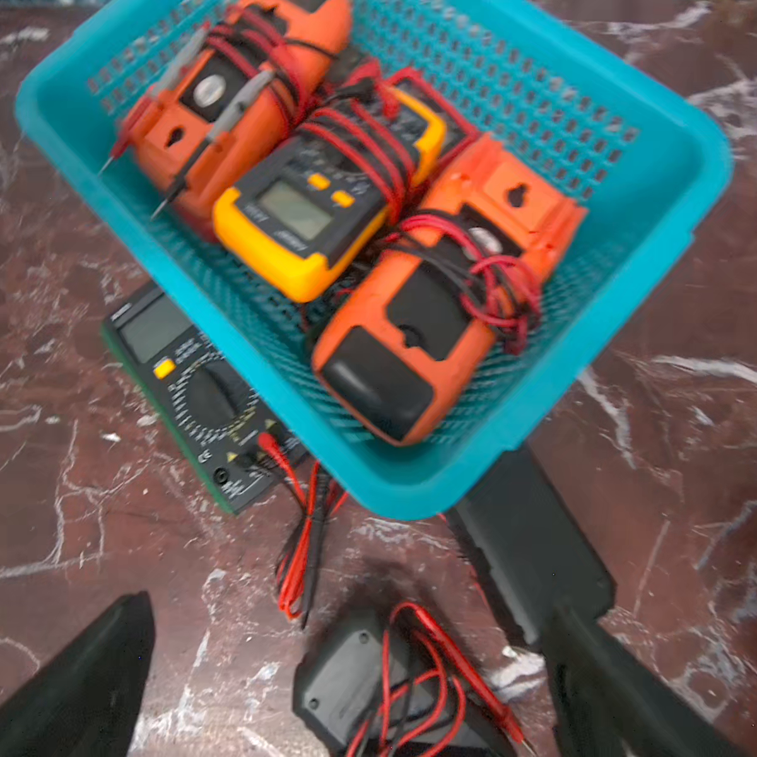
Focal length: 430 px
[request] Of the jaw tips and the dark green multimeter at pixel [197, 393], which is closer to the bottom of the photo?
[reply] The jaw tips.
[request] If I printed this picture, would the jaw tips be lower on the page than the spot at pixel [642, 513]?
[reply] Yes.
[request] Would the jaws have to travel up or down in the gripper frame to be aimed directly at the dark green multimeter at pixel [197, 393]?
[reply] Down.
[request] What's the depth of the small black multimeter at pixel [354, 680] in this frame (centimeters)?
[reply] 23.0 cm.
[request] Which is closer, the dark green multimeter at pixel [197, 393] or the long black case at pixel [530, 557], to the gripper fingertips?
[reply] The long black case.
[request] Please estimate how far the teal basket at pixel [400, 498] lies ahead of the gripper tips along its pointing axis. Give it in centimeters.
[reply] 8.3 cm.
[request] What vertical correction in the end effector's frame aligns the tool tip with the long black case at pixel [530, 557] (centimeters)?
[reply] 9.8 cm down.
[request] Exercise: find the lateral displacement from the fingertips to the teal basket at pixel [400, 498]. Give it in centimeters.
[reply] 2.6 cm right.
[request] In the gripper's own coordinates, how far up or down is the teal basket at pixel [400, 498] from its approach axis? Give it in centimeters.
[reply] 4.2 cm down.
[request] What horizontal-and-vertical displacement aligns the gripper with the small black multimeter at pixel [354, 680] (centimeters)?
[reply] 0.7 cm right and 15.4 cm down.
